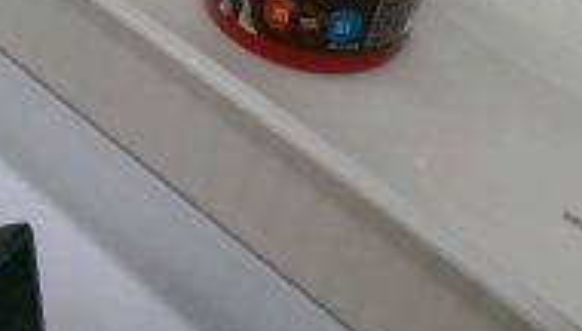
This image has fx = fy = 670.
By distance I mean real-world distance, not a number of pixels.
**Question:** How far from the point at (476, 53) is the point at (185, 114)?
**Answer:** about 119 mm

**Question:** How far from the point at (62, 194) is the point at (577, 252)?
**Answer:** about 126 mm

**Question:** How far from the point at (87, 44) is the point at (531, 246)?
**Answer:** about 115 mm

**Question:** Depth estimate for the point at (185, 114), please.
**Answer:** about 133 mm

**Question:** Checking: how far is the point at (577, 252) from my camera right now?
**Answer:** about 167 mm

**Question:** Need the farther of the point at (424, 19) and the point at (87, 44) from the camera.
**Answer:** the point at (424, 19)

